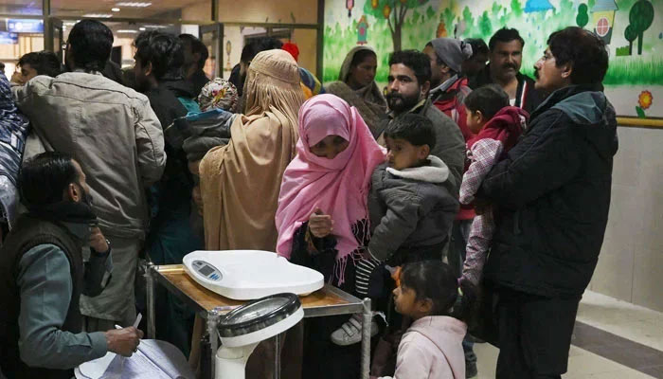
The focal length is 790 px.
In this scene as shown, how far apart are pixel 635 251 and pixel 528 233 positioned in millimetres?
2922

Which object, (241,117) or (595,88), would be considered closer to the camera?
(595,88)

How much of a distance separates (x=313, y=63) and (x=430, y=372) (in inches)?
319

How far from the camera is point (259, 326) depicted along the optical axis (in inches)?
74.0

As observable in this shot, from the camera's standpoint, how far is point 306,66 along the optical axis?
33.1ft

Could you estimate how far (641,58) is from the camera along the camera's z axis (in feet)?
16.7

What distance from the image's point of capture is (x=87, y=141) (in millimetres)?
3105

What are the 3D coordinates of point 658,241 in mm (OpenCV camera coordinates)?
(2098, 331, 5090)

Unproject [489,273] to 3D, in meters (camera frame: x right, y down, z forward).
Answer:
(0.56, 0.30, 2.82)

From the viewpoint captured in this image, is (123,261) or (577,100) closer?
(577,100)

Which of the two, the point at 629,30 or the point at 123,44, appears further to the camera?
the point at 123,44

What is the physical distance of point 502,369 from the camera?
9.35 ft

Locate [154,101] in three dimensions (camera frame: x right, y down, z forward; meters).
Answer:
(-0.78, -0.39, 3.50)

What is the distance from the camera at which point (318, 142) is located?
9.38ft

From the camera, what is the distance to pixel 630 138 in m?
5.29

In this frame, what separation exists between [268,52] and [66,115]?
0.83 metres

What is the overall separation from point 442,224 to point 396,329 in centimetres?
43

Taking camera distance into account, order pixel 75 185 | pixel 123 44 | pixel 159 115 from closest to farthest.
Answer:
pixel 75 185 < pixel 159 115 < pixel 123 44

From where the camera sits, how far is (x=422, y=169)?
2.83 meters

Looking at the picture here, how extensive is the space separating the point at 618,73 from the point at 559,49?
2.88 meters

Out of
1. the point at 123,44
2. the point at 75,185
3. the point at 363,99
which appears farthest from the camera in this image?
the point at 123,44

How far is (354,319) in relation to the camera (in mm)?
2803

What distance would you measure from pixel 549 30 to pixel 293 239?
363 centimetres
